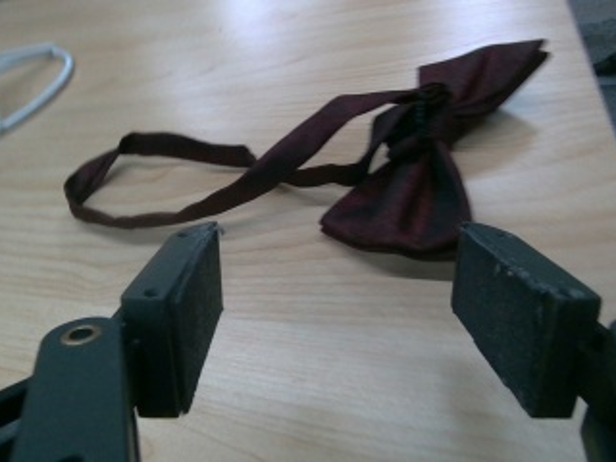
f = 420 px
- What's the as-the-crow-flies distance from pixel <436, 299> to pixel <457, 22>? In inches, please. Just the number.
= 7.3
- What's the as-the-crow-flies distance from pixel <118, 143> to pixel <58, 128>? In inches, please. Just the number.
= 2.6
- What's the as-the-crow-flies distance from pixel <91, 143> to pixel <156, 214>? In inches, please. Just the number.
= 4.1
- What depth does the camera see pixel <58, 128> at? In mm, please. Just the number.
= 285
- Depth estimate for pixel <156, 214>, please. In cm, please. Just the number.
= 19.6
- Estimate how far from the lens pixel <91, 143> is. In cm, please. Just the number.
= 26.1
